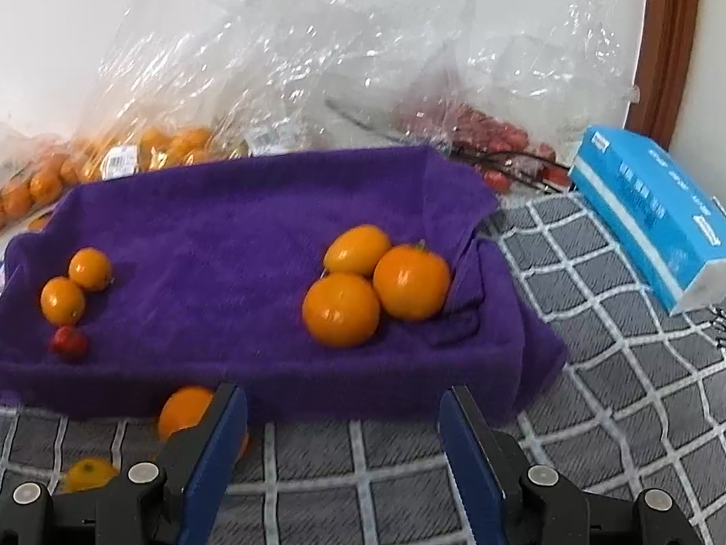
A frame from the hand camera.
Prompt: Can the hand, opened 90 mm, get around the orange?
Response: Yes.

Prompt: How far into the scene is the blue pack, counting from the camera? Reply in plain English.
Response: Judging by eye, the blue pack is 219 mm from the camera.

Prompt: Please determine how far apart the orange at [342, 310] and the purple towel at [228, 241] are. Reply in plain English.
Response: Taking depth into account, the orange and the purple towel are 131 mm apart.

